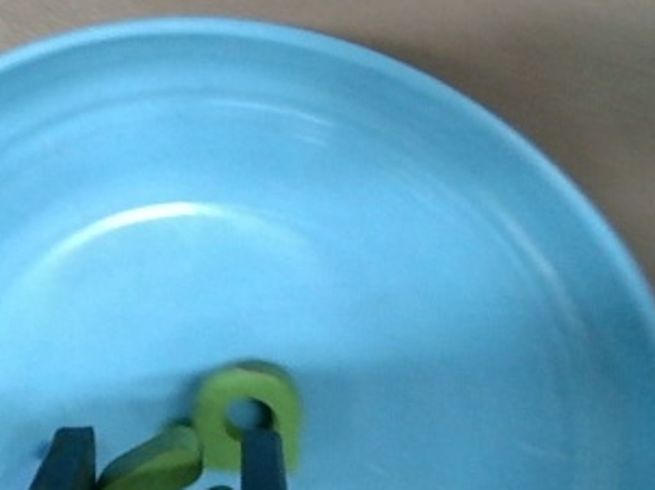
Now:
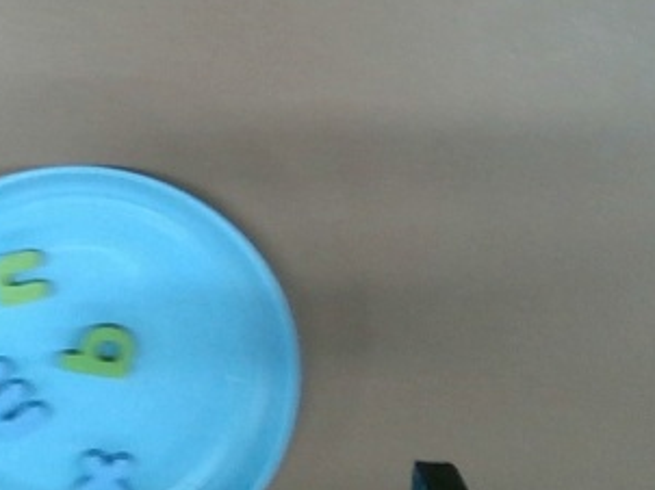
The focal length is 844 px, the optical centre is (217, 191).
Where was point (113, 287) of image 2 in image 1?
[243, 281]
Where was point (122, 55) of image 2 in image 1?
out of view
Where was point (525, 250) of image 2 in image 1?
out of view
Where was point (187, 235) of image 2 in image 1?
[381, 147]
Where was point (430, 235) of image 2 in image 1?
out of view
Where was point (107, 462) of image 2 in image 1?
out of view
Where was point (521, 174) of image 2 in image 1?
out of view
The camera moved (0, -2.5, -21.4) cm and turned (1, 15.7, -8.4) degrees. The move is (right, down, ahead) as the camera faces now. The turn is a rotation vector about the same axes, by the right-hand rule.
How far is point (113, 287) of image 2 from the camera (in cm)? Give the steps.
Match in image 1: (243, 281)
Lens distortion: small
With the camera's turn undone = (243, 281) rotated by (-1, -15.7, 8.4) degrees = (-7, 285)
Parallax in x = -7 − 113 = -120 px
Pixels from centre = -7 − 217 = -224 px
Depth = (focal length × move right − pixels from centre × move ahead) ÷ parallax = (844 × 0 − (-224) × (-21.4)) ÷ (-120) = (0 − 4793.6) ÷ (-120) = -4793.6 ÷ (-120) = 39.9 cm
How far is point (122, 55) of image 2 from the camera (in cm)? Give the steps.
Match in image 1: out of view, so can't triangulate
Depth ≈ 38.7 cm
